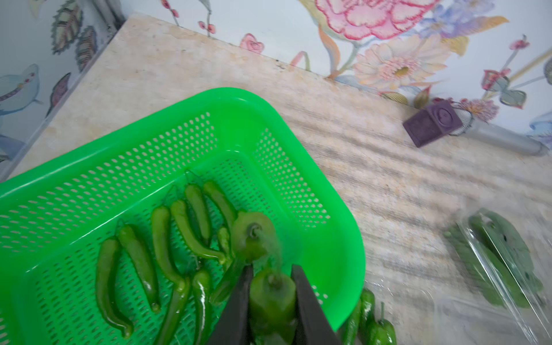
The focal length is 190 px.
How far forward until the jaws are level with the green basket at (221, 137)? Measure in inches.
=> About 8.1 in along the axis.
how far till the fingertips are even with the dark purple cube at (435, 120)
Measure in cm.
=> 27.0 cm.
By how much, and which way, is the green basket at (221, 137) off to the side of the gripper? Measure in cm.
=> About 7.5 cm left.
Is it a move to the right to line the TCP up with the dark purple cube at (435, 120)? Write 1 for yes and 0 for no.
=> 1
